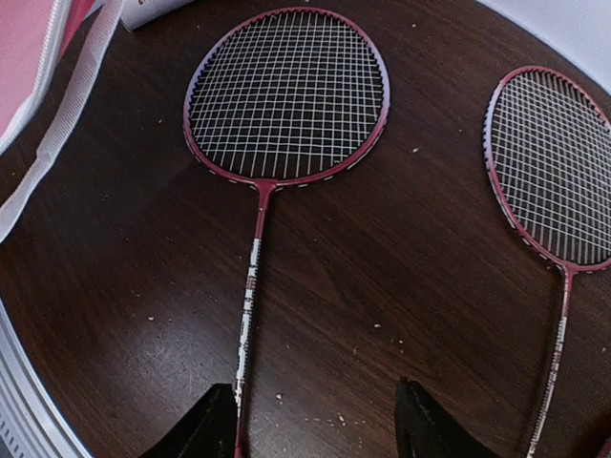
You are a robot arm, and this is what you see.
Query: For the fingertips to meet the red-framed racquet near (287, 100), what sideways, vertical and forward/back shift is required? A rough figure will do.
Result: 2 cm to the left, 8 cm up, 25 cm forward.
